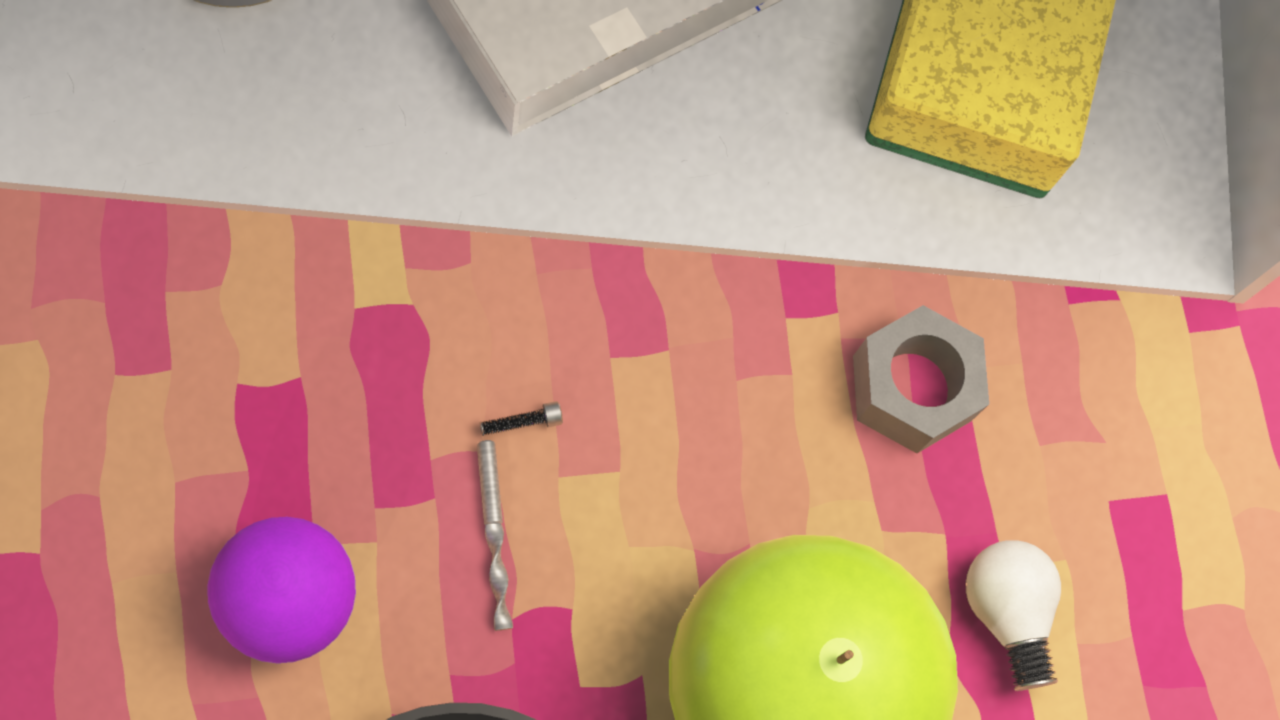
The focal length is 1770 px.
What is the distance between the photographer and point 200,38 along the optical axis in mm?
589

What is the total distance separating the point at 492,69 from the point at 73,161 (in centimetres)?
13.8

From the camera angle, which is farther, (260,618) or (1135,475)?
(1135,475)

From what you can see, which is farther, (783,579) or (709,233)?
(709,233)

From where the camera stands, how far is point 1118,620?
0.570 m

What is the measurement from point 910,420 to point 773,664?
0.115m

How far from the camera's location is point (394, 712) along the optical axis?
53.6 centimetres

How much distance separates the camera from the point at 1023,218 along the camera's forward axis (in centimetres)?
60.3

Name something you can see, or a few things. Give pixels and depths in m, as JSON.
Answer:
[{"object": "bolt", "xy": [525, 419], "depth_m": 0.562}, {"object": "ball", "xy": [281, 590], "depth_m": 0.501}]

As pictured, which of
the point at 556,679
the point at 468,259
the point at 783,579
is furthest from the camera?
the point at 468,259

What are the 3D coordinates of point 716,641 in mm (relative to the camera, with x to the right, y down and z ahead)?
(21, 78, 489)

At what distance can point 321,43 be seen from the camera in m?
0.594

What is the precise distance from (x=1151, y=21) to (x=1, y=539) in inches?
16.75

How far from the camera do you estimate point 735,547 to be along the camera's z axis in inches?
22.16

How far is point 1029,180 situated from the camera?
0.594 metres

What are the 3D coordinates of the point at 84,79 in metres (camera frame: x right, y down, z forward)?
(-0.182, -0.092, 0.581)

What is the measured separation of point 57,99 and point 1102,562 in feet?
1.219

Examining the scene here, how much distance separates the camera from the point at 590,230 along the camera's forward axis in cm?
58.4
